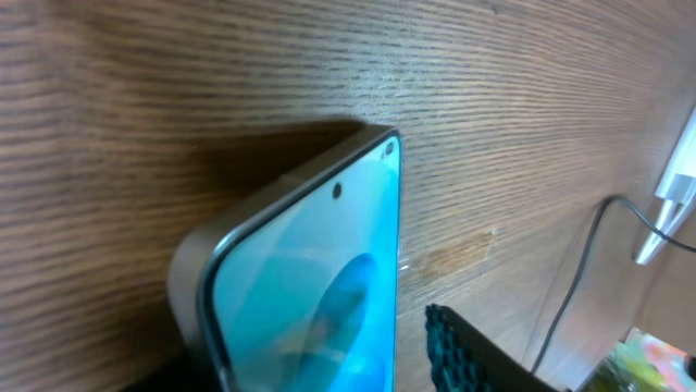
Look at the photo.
left or right of the jaws: the phone at (x=284, y=271)
=> left
What's the end-effector-frame vertical offset between the gripper's line and the phone at (x=284, y=271)? I need it in millimeters.
=> 32 up
Estimate the camera's range to the phone at (x=284, y=271). I need it in millimeters.
=> 63
